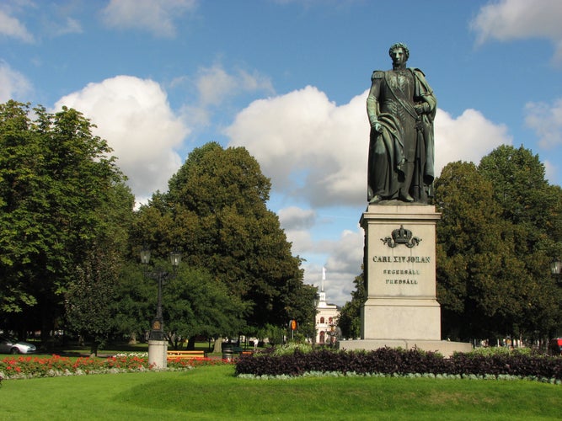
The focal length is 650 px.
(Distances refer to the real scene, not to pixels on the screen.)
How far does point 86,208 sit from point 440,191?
2262 cm

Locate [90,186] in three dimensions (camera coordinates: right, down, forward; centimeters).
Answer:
(-1035, -130, 3516)

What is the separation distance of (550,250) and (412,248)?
31.5 m

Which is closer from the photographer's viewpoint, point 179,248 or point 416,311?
point 416,311

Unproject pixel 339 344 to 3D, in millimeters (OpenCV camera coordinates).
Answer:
(1439, 3280, 15789)

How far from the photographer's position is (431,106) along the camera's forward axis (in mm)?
17734

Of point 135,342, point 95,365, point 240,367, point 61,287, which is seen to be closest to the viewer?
point 240,367

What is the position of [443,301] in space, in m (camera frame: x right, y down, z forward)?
(9.74, 5.43, 38.75)

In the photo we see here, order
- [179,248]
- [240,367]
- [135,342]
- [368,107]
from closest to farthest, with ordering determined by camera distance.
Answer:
1. [240,367]
2. [368,107]
3. [179,248]
4. [135,342]

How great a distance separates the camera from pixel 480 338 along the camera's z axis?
47062 mm

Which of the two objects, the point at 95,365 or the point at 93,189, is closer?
the point at 95,365

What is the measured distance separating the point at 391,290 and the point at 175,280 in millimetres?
21402

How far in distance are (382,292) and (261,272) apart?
30.1 metres

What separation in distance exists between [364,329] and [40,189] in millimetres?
21936

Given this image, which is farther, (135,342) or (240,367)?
(135,342)

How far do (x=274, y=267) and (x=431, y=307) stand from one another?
29987mm

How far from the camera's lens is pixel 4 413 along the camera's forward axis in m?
11.9

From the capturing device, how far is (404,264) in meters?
16.6

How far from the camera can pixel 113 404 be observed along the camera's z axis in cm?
1330

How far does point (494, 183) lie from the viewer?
4669 centimetres

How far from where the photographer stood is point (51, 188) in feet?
107

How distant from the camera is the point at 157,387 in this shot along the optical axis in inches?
554

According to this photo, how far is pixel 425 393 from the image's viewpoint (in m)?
11.9
